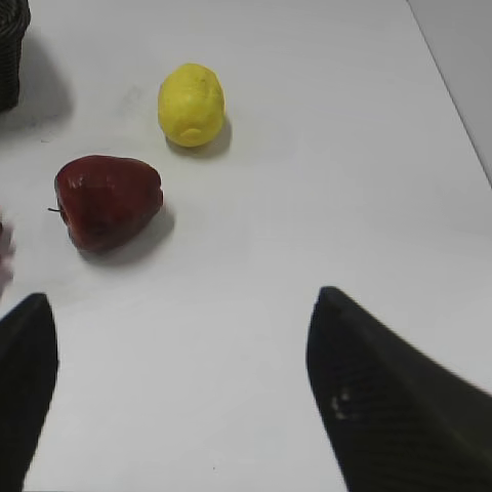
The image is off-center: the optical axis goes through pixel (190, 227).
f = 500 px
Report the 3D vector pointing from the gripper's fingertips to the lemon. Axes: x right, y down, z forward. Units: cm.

0.1, -12.9, 30.8

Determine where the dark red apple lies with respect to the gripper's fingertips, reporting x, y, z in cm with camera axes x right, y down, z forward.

-5.7, -4.4, 23.5

